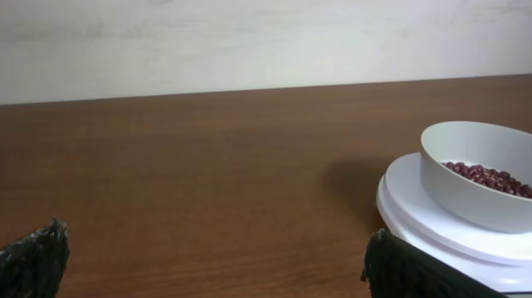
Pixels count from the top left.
sideways offset of the scale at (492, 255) from fingertips (inches)	right: 8
remaining gripper advance to the scale (inches)	4
